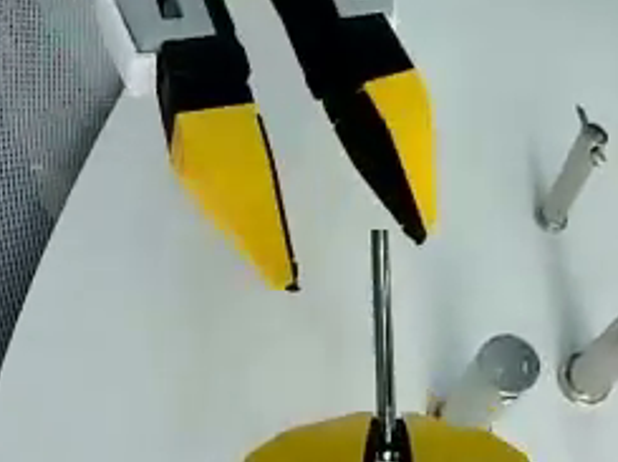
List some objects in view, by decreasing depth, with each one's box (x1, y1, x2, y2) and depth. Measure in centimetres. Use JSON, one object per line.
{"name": "silver metal cylinder", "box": [535, 106, 608, 232], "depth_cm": 22.1}
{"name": "silver metal cylinder", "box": [431, 333, 540, 429], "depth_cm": 14.3}

